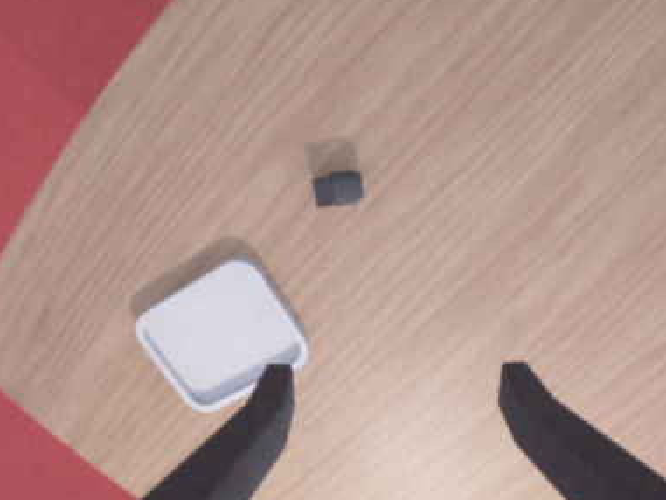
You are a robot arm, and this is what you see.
Is the plug within 1.9 cm of the gripper's line of approach? (Y/N)
Answer: N
How much must you move, and which ways, to put your fingers on pixel (x=266, y=131)? In cm, please.
Answer: left 7.0 cm, up 5.8 cm, forward 21.9 cm
How far ahead of your fingertips is pixel (x=86, y=126), counting only the way the gripper faces? In cm, please.
Answer: about 21.9 cm
What lateral offset do the fingertips have to make up to be aligned with pixel (x=86, y=126)? In cm, please.
Answer: left 19.7 cm
How much do the fingers need to go left or right to get in line with the tray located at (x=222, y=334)? In cm, please.
Answer: left 10.8 cm
Pixel (x=159, y=79) is to the right of the end effector, true? (Y/N)
Answer: N
Would the tray remain out ahead of the end effector after it moves 40 cm forward? (Y/N)
Answer: N
Estimate the distance between the camera and the plug. In cm, please.
Answer: about 34.2 cm
